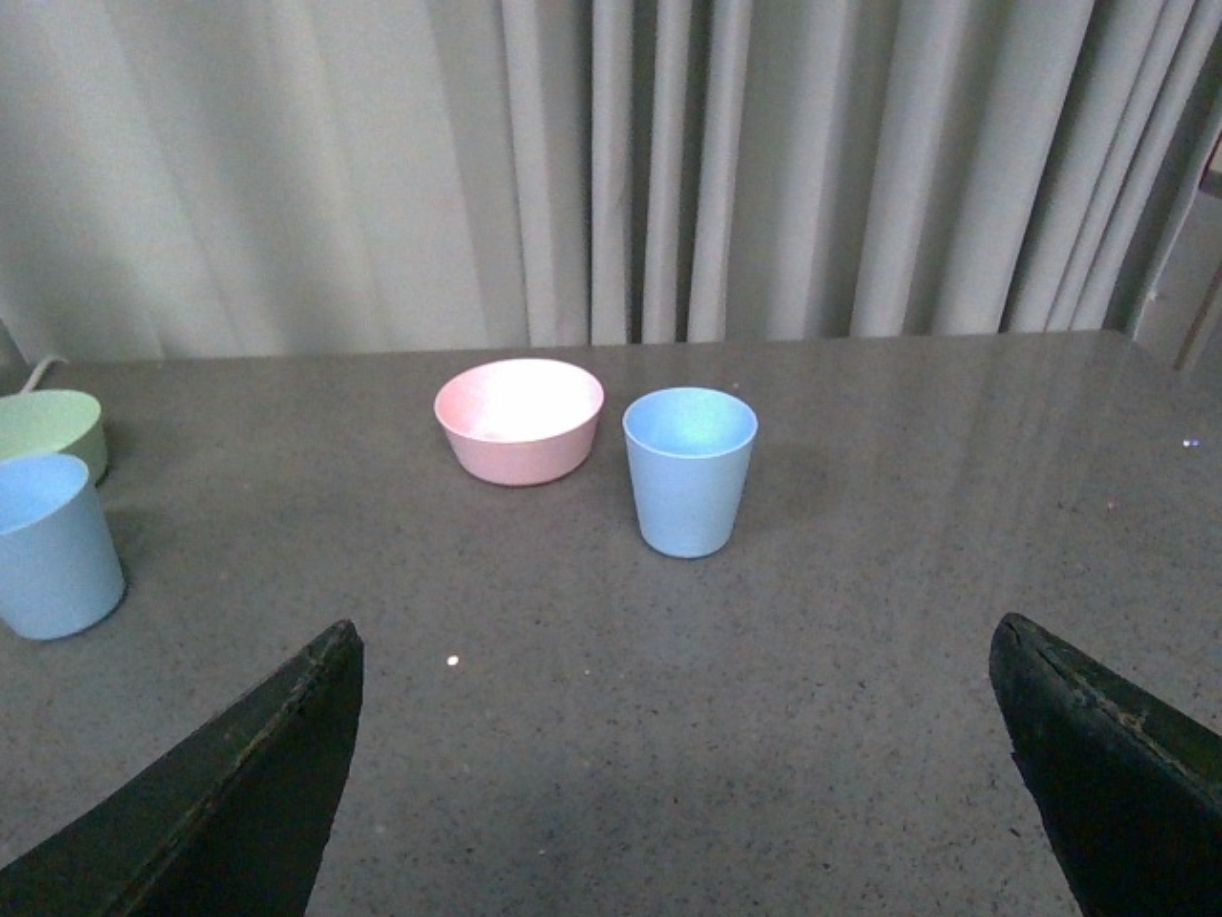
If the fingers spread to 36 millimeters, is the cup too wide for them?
yes
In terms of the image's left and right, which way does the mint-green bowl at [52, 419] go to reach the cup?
right
